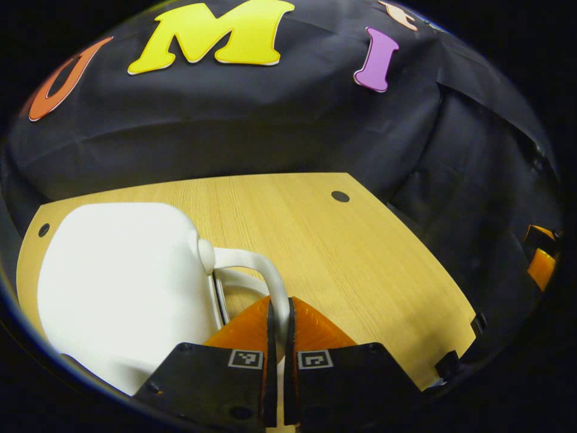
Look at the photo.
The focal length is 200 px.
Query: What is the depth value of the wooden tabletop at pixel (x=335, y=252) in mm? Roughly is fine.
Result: 361 millimeters
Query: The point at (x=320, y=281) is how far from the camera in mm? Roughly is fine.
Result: 300 millimeters
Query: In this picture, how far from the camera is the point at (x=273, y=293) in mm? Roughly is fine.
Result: 133 millimeters
